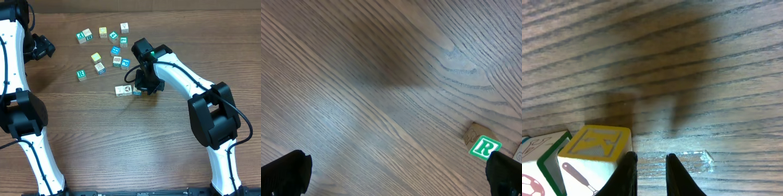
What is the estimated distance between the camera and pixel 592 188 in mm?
88

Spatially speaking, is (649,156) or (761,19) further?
(649,156)

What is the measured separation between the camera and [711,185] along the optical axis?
0.390ft

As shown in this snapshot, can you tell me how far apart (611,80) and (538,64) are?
4.3 cm

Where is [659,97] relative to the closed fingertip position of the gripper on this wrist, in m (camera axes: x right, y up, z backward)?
(0.002, 0.035, -0.003)

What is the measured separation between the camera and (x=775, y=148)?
0.101m

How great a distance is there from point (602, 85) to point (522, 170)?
0.060 meters

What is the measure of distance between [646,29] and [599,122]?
6.1cm

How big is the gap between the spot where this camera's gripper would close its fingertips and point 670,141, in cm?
1.8

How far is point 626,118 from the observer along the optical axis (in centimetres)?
10.6

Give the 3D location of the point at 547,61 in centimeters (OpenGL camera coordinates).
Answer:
(-5.8, 2.0, -9.8)

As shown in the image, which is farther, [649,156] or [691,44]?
[649,156]

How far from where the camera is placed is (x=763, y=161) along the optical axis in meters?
0.106

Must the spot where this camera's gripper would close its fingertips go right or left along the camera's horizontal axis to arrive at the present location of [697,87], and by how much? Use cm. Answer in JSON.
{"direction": "right", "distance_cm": 2.2}

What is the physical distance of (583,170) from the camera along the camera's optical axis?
85mm

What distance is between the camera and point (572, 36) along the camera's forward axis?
0.091 metres

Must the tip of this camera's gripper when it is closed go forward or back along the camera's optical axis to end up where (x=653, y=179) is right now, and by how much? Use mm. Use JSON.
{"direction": "forward", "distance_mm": 28}

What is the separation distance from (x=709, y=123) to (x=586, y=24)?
0.084 meters

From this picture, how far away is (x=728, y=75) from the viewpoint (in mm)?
89

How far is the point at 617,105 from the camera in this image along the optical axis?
0.104 metres

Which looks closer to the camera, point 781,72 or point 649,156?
point 781,72

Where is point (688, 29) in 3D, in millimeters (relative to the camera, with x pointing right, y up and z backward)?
(17, 32, -83)

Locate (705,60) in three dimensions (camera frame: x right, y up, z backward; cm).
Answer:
(2.6, 1.9, -8.7)

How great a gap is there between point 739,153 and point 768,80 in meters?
0.047

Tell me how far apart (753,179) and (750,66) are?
0.246ft
